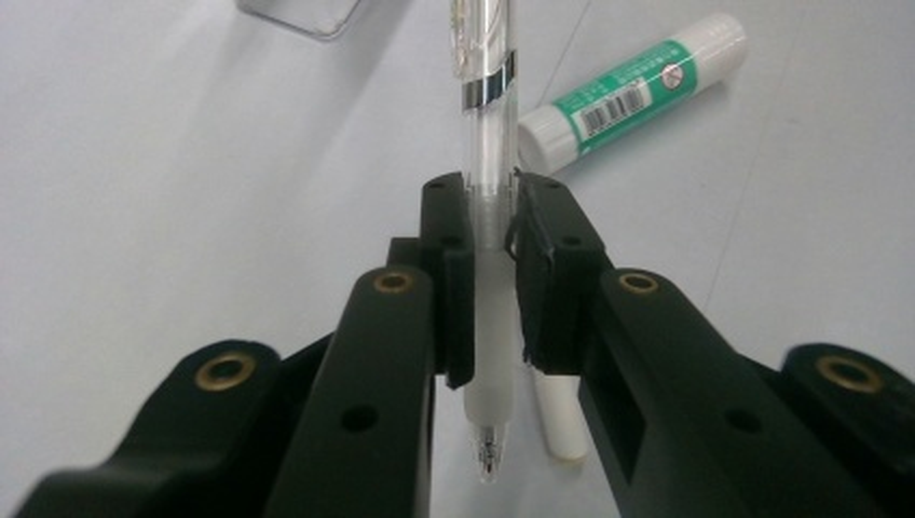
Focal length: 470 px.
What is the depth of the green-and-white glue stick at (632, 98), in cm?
17.7
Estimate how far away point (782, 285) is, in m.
0.178
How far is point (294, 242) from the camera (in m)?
0.192
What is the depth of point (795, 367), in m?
0.065
